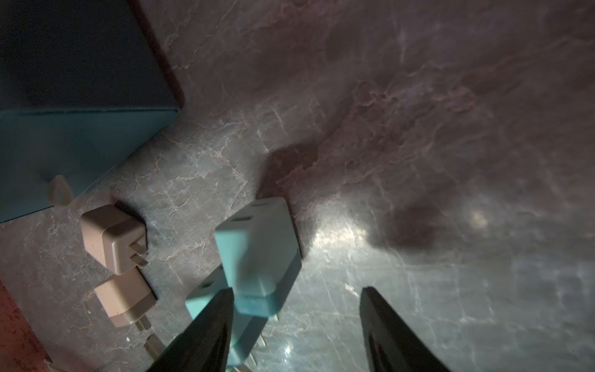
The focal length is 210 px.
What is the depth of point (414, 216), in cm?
10.2
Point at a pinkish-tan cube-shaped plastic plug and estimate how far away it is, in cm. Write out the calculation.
Location: (114, 235)
Opposite edges: (109, 205), (120, 274)
Span in pixels = sqrt((120 - 109)**2 + (274 - 205)**2) = 70 px
Actual span ~ 5.7 cm
Depth = focal length * actual span / span in pixels = 210 * 5.7 / 70 = 17.1 cm
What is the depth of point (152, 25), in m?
0.12
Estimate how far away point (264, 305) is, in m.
0.10
